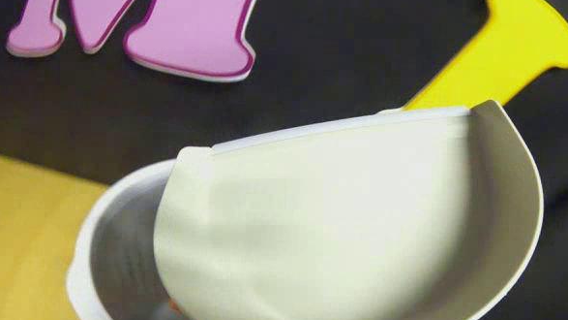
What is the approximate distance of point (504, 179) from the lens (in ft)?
0.443

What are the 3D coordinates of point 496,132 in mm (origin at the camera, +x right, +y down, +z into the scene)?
(122, -24, 151)

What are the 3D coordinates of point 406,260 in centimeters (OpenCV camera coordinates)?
(6.3, 5.8, 14.3)

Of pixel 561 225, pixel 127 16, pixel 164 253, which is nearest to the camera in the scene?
pixel 164 253

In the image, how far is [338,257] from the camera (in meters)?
0.157

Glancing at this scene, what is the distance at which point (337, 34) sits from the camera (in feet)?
0.841

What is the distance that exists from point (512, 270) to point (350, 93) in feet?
0.789

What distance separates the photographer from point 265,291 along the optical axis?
158mm

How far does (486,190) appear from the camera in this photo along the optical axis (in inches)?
5.67

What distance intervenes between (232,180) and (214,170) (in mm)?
18

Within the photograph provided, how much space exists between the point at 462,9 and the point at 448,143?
16.9 cm

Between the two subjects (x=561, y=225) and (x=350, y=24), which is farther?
(x=561, y=225)

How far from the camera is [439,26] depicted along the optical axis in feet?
0.770

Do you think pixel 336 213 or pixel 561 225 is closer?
pixel 336 213

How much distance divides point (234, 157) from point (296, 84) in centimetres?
12.9

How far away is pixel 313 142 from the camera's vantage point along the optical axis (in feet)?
0.644

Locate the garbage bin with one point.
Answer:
(106, 279)

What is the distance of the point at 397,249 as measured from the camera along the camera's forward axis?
148mm
